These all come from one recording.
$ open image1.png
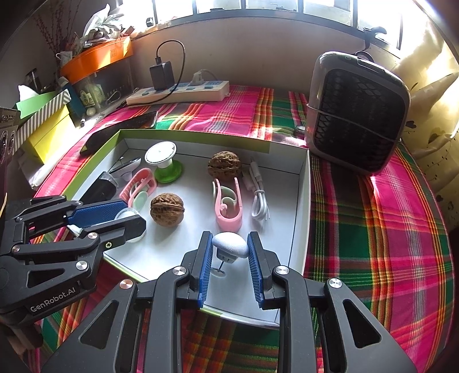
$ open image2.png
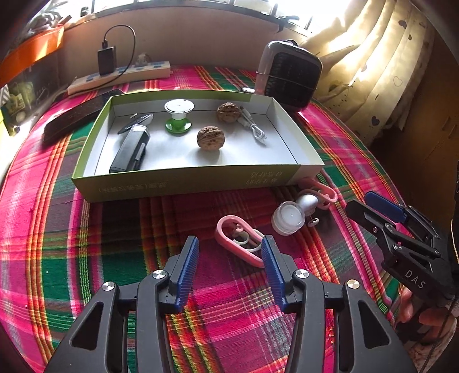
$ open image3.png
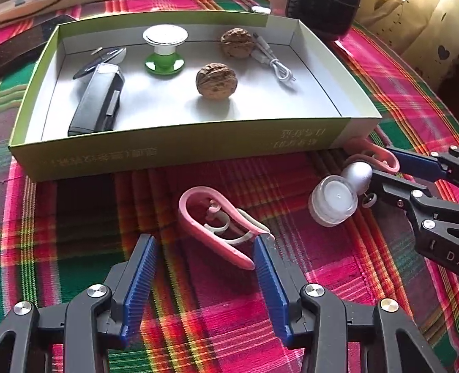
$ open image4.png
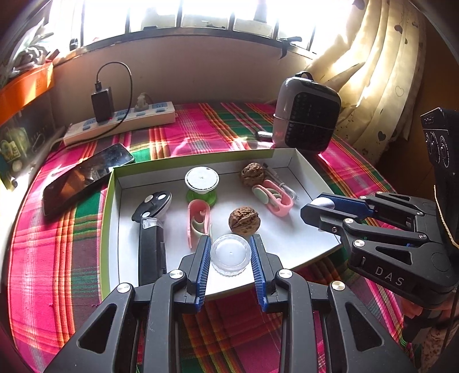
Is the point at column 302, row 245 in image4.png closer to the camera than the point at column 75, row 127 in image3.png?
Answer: No
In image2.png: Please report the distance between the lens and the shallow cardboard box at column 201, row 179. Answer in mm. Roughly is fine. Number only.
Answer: 143
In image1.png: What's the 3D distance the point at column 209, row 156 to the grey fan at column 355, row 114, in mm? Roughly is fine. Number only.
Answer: 168
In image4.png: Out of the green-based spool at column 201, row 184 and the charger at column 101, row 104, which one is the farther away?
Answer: charger
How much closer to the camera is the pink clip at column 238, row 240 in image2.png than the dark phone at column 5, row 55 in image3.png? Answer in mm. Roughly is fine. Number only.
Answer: 36
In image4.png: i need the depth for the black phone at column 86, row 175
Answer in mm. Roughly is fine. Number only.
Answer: 189
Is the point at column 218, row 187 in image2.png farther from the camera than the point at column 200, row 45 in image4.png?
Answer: No
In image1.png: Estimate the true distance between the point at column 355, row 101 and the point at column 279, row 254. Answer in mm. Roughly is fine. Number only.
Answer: 162
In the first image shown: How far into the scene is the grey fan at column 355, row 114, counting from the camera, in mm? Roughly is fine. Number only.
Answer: 131
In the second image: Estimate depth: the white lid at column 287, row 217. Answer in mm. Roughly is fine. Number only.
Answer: 144
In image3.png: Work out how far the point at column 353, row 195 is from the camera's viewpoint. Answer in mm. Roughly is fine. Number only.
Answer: 146
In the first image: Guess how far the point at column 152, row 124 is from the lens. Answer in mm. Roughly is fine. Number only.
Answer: 256
